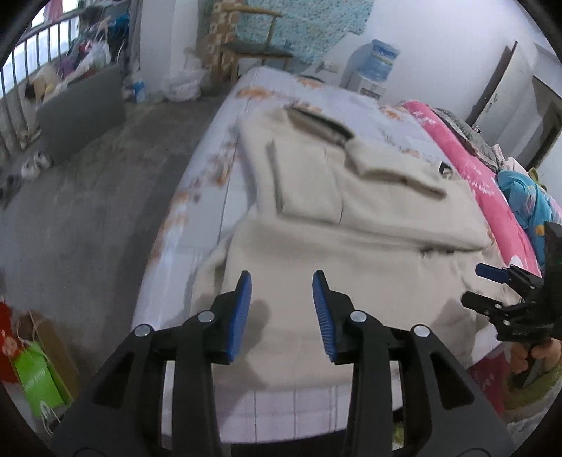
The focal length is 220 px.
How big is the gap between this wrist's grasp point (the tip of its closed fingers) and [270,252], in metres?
0.05

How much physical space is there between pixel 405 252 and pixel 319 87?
1.760ft

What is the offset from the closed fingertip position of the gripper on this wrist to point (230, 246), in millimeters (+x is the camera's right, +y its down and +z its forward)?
(-42, -16, 44)

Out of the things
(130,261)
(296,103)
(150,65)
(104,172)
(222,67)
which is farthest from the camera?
(222,67)

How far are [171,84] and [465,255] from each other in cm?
166.7

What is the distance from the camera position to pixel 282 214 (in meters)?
0.20

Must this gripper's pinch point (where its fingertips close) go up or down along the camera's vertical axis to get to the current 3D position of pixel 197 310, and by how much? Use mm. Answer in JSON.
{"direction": "down", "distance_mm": 31}

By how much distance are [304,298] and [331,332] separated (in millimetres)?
105

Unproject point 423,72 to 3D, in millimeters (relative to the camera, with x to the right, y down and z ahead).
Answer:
(1368, -1468, 1364)

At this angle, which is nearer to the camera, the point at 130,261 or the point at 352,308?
the point at 352,308

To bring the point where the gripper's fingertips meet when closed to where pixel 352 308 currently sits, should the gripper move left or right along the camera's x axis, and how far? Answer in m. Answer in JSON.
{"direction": "right", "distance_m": 0.030}

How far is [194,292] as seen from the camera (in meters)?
0.15

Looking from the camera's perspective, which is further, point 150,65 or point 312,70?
point 312,70

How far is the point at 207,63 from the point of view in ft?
4.43

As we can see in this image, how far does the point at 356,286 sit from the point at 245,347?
111mm

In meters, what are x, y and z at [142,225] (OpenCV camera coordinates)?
(-0.516, 0.002, 0.677)

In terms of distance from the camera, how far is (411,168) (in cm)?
29.8

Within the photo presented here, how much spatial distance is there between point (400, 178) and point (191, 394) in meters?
0.34

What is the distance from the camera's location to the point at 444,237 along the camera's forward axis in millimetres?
233

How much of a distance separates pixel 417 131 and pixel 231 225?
63.8cm

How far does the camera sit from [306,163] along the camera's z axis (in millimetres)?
241

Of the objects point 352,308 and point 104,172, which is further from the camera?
point 104,172

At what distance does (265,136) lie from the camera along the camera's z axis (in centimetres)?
26.2

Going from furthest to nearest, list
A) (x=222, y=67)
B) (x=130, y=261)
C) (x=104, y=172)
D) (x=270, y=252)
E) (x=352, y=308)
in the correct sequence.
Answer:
(x=222, y=67), (x=104, y=172), (x=130, y=261), (x=270, y=252), (x=352, y=308)

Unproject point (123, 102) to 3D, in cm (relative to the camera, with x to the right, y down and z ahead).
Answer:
(-95.7, -73.0, 87.7)

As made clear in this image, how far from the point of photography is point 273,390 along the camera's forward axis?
0.13 m

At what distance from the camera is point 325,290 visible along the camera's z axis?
0.317 feet
